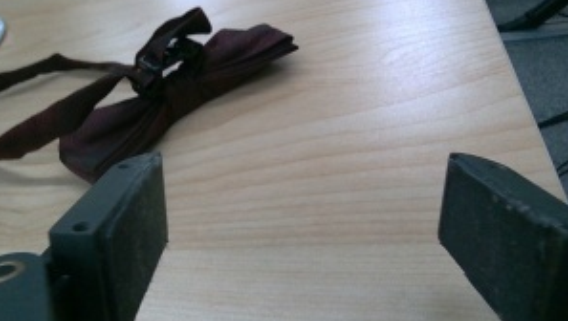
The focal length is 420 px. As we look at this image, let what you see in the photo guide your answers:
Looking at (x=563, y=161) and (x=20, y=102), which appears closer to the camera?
(x=20, y=102)

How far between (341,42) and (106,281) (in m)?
0.18

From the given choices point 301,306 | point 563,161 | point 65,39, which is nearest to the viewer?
point 301,306

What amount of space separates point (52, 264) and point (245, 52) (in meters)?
0.16

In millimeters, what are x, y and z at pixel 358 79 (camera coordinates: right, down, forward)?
(35, -38, 194)

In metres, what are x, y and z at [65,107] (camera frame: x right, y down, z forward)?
(-0.102, -0.025, 0.190)

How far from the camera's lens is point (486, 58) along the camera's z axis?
18.4cm

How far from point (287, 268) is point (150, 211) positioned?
0.06 metres

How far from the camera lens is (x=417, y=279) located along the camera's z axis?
0.411ft

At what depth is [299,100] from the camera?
0.633 feet

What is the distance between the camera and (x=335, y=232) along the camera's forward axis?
143 mm

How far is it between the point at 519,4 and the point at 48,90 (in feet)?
4.65

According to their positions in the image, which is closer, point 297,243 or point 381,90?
point 297,243

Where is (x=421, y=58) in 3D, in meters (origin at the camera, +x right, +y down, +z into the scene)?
(0.064, -0.047, 0.194)

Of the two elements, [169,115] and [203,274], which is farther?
[169,115]

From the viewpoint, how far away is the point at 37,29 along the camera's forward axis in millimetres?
327

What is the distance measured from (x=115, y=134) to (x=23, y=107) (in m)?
0.10

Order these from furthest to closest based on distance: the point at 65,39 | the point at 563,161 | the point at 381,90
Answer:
the point at 563,161
the point at 65,39
the point at 381,90

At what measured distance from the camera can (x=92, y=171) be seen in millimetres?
179

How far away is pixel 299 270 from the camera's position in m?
0.14

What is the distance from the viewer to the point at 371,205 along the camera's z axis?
0.481ft

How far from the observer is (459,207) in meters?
0.09
